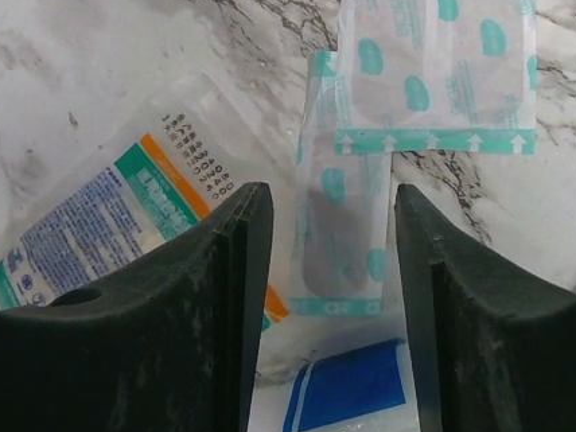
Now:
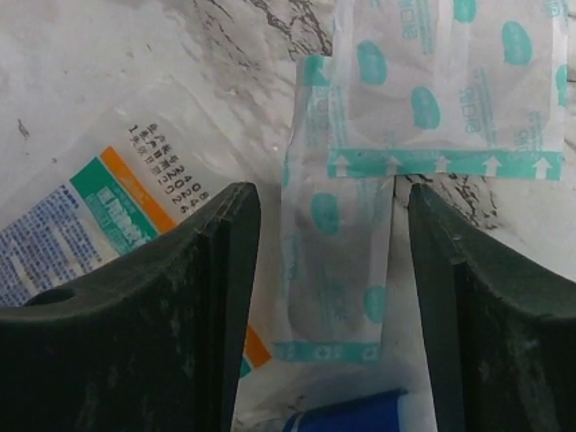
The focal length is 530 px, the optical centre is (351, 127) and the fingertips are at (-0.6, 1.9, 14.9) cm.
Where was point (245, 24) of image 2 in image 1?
[263, 27]
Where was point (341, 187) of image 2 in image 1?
[346, 163]
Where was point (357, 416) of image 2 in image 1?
[361, 360]
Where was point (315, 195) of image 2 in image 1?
[325, 170]
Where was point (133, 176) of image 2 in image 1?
[167, 159]
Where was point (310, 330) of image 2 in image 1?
[321, 287]
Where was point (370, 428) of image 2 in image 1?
[372, 376]
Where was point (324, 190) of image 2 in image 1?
[332, 165]
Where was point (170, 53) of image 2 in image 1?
[199, 52]
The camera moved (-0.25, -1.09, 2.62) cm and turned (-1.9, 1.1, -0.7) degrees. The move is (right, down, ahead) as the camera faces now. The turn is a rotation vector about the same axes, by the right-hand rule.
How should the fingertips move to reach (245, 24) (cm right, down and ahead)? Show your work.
Same point in image 1: (263, 27)
Lens distortion: small
Without the rotation = (263, 27) rotated by (1.9, -1.1, 0.7) degrees = (253, 7)
Disparity in y = 7 − 24 = -17 px
Pixels from centre = 7 − 127 = -120 px
Depth = (focal length × move down − pixels from centre × move ahead) / disparity = (530 × (-1.09) − (-120) × 2.62) / (-17) = (-577.7 − (-314.4)) / (-17) = -263.3 / (-17) = 15.5 cm
Right of the camera = (x − centre x) × depth / focal length = (245 − 351) × 15.5 / 530 = -3.1 cm
Down from the camera = (y − centre y) × depth / focal length = (24 − 127) × 15.5 / 530 = -3.0 cm
Offset = (right, down, depth) − fingertips = (-3.1, -3.0, 15.5) − (-0.6, 1.9, 14.9) = (-2.5, -4.9, 0.6) cm
Between the fingers? no
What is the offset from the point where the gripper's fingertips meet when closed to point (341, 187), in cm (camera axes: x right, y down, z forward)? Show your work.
Same point in image 1: (346, 163)
Lens distortion: small
Without the rotation = (346, 163) rotated by (1.9, -1.1, 0.7) degrees = (336, 145)
Disparity in y = 145 − 187 = -42 px
Pixels from centre = 145 − 127 = 18 px
Depth = (focal length × move down − pixels from centre × move ahead) / disparity = (530 × (-1.09) − 18 × 2.62) / (-42) = (-577.7 − 47.16) / (-42) = -624.86 / (-42) = 14.9 cm
Right of the camera = (x − centre x) × depth / focal length = (341 − 351) × 14.9 / 530 = -0.3 cm
Down from the camera = (y − centre y) × depth / focal length = (187 − 127) × 14.9 / 530 = 1.7 cm
Offset = (right, down, depth) − fingertips = (-0.3, 1.7, 14.9) − (-0.6, 1.9, 14.9) = (0.3, -0.2, 0.0) cm
Between the fingers? yes
